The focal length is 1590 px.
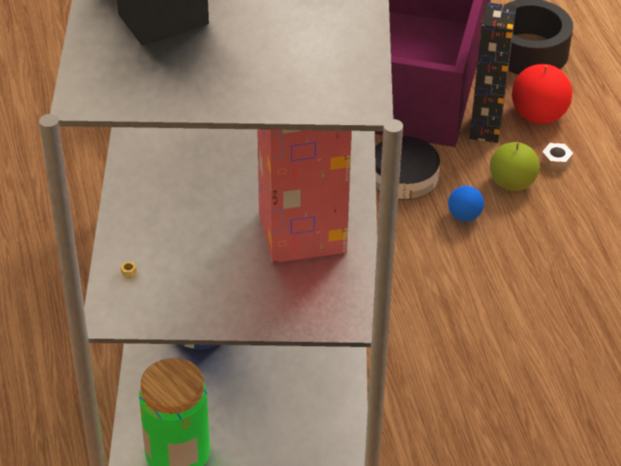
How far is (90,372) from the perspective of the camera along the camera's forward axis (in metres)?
1.445

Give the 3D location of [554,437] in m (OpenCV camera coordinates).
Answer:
(0.258, 0.216, 1.675)

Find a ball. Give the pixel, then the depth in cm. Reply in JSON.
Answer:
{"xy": [466, 203], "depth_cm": 187.1}

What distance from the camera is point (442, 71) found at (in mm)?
1915

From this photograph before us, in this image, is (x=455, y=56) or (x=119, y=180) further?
(x=455, y=56)

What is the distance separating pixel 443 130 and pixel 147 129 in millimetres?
493

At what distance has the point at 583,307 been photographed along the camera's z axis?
180.6 cm

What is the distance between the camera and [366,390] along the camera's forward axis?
1710mm

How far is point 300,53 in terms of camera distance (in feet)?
4.252

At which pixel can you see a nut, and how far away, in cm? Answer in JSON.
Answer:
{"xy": [128, 266], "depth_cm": 147.6}

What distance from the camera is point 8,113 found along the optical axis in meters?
2.031

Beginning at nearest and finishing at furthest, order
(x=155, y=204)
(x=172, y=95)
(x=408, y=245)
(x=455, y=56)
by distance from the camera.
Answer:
(x=172, y=95) → (x=155, y=204) → (x=408, y=245) → (x=455, y=56)

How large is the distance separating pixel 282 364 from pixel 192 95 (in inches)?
21.39

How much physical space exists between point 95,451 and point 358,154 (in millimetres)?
391

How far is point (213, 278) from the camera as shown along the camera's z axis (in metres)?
1.471

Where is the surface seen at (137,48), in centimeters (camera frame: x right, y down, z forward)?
(-14.1, -15.1, 129.8)

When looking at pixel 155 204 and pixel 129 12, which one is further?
pixel 155 204

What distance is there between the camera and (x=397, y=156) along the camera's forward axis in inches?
49.16

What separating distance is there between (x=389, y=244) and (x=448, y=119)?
2.210 ft
